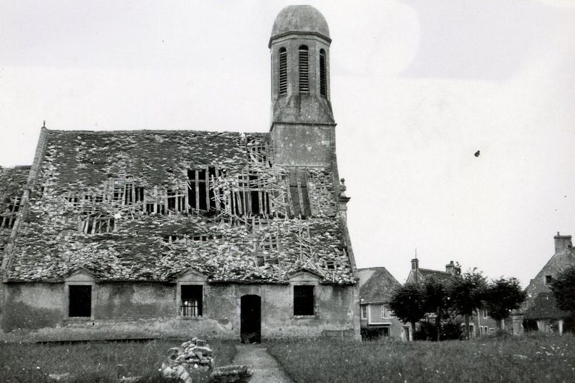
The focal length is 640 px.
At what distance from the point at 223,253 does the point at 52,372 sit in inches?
591

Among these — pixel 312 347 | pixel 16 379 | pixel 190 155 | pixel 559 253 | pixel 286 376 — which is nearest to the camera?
pixel 16 379

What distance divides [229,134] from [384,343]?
16.0m

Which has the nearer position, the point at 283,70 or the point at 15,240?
the point at 15,240

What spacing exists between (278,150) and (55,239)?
12.9 metres

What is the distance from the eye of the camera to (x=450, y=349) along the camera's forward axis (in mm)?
22812

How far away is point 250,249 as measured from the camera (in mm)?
31531

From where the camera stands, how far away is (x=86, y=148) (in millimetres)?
35562

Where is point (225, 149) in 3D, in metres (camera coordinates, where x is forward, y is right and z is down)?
(36.31, -3.50, -2.37)

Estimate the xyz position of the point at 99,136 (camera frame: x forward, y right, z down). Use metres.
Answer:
(36.41, -10.68, -3.12)

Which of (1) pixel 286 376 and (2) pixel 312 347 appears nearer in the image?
(1) pixel 286 376

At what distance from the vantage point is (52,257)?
98.0ft

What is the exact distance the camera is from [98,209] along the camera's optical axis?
32281 mm

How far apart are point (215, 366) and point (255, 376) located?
1206 mm

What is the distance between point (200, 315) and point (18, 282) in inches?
326

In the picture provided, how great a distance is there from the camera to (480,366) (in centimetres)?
1739

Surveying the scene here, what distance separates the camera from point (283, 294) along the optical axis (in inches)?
1209

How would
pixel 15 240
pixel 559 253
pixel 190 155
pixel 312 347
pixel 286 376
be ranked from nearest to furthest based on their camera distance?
1. pixel 286 376
2. pixel 312 347
3. pixel 15 240
4. pixel 190 155
5. pixel 559 253

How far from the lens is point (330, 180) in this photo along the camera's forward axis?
35.5 meters

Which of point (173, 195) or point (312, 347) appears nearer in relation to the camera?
point (312, 347)

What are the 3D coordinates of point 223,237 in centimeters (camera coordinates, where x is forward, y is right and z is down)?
(3198, -322, 230)

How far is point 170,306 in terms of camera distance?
98.0 feet

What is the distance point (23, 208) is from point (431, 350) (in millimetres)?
20655
